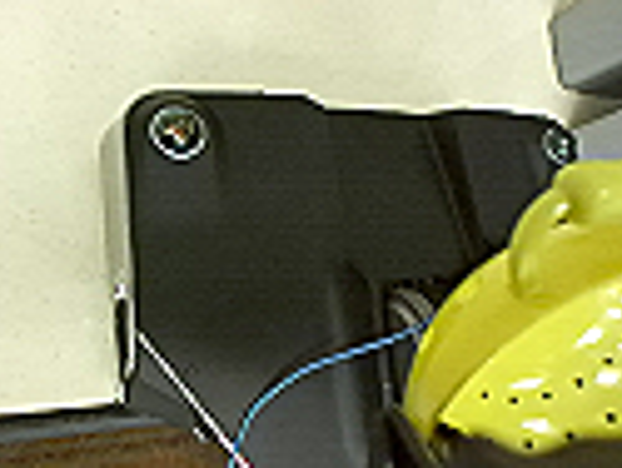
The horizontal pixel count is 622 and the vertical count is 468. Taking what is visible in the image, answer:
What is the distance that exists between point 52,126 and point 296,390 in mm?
537

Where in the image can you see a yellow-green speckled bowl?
(609, 336)

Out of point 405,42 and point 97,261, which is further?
point 405,42

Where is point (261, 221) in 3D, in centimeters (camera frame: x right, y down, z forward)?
(-5.2, -1.3, 48.0)

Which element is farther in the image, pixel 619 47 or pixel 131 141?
pixel 619 47

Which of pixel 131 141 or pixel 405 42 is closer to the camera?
pixel 131 141

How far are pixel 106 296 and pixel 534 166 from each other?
0.619 metres

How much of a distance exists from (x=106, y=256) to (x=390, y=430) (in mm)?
526

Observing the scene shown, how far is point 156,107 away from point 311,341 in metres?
0.286

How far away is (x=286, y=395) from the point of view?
1.414ft

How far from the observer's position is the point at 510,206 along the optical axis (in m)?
0.604

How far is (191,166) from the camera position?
0.475 meters

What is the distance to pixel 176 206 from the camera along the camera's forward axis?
0.462 m

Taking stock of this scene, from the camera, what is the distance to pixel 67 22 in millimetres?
680

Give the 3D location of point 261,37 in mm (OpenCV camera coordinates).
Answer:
(-88, -351, 808)

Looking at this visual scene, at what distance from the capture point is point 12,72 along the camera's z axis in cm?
67.8

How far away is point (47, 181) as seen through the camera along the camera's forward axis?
2.156 feet

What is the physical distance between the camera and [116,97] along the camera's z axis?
68.8cm
